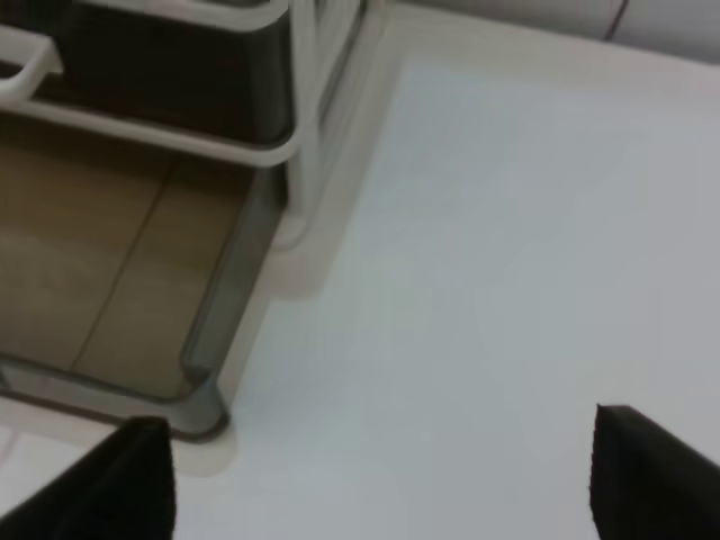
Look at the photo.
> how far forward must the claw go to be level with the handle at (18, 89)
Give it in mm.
Estimated 237 millimetres.
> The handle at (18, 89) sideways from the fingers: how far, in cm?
From here, 16.5 centimetres left.
